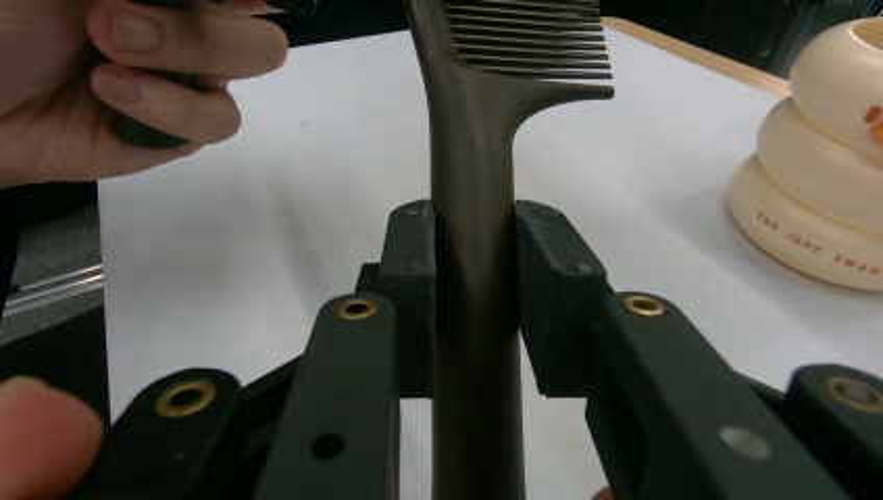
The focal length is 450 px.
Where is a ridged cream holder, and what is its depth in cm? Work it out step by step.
Location: (806, 184)
Edge pixels: (805, 48), (805, 271)
Span in the image = 271 − 48 = 223 px
True span ≈ 10.3 cm
Depth = focal length × true span ÷ span in the image = 450 × 10.3 ÷ 223 = 20.8 cm
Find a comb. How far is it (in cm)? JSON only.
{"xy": [511, 53], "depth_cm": 9.5}
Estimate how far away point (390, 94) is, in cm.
36.5
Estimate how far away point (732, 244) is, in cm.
24.1
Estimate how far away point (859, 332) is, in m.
0.200
